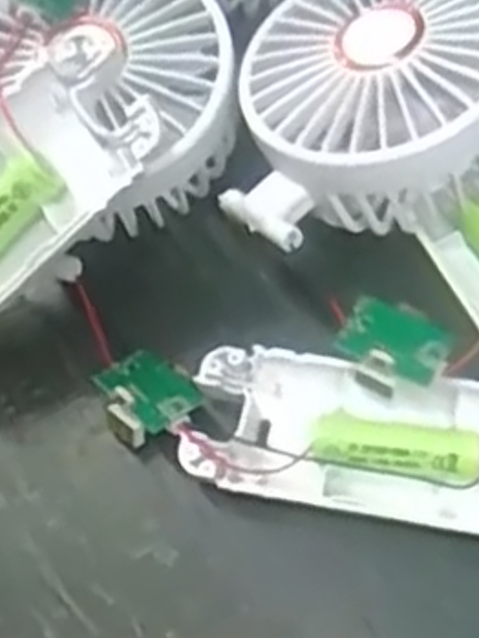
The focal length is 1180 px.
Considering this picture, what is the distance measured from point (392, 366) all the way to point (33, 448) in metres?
0.113

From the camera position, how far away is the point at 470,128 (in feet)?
1.055

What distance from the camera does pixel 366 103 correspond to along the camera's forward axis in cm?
33.6

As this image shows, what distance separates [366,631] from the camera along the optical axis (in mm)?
324

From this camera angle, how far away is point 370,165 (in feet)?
1.067

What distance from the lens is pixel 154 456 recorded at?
1.169 feet

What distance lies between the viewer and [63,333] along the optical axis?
38.3cm

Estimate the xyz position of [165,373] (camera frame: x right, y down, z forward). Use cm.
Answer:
(-2.2, 1.7, 35.4)

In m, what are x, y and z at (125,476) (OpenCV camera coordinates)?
(-0.034, 0.047, 0.353)

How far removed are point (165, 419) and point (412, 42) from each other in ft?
0.417

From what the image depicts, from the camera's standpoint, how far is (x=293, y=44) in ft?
1.176

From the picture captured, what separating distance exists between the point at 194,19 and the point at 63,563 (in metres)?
0.167

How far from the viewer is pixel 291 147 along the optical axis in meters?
0.335

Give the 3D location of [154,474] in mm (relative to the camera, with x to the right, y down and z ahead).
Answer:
(-25, 46, 352)

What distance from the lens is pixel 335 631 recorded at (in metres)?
0.326
